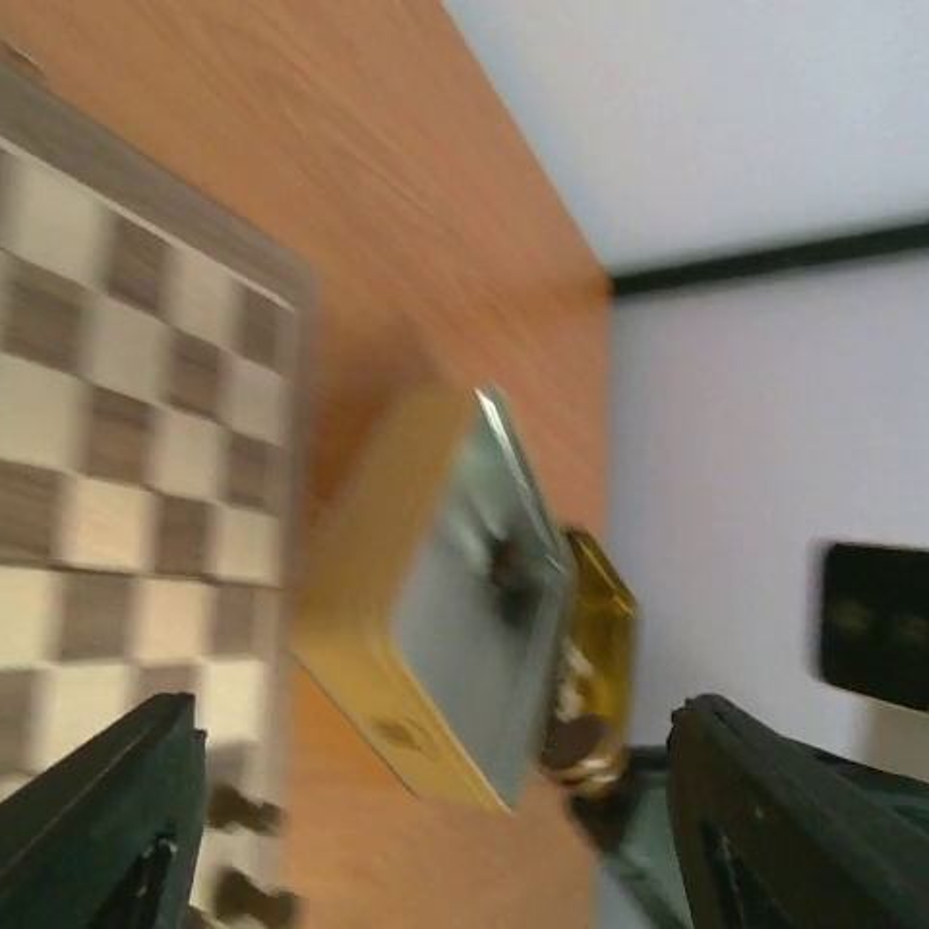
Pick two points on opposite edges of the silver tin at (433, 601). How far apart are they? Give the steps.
Physical size ≈ 21.9 cm
Endpoints: (395, 775), (480, 388)
Size in the image = √((480 - 395)² + (775 - 388)²) = 396 px
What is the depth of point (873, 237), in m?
0.792
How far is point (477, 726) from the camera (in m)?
0.477
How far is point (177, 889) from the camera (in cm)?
8.6
